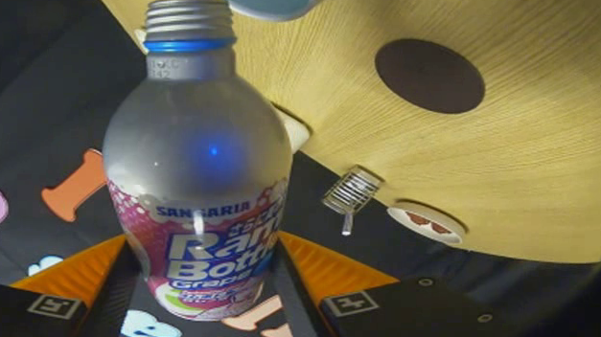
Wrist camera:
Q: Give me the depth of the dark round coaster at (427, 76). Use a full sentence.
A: The dark round coaster at (427, 76) sits 193 mm from the camera.
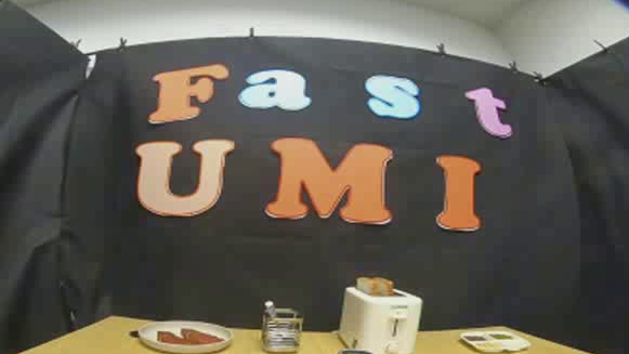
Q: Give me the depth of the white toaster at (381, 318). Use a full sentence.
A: The white toaster at (381, 318) sits 588 mm from the camera.
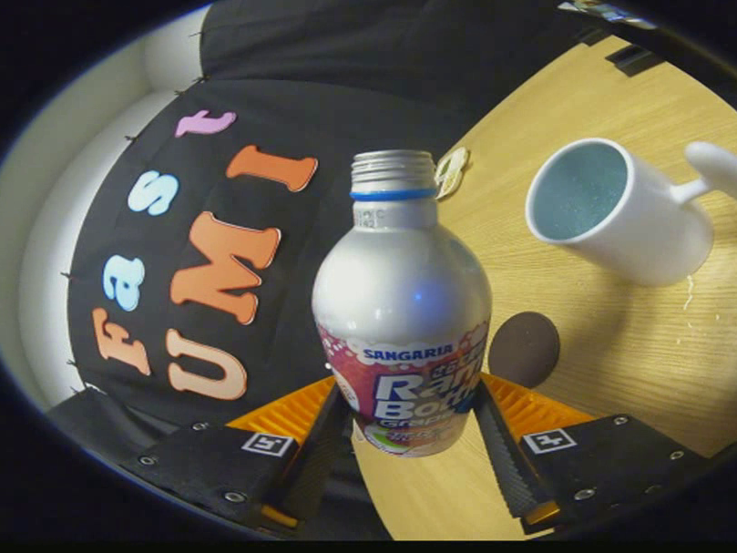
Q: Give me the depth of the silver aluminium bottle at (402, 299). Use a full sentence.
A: The silver aluminium bottle at (402, 299) sits 80 mm from the camera.
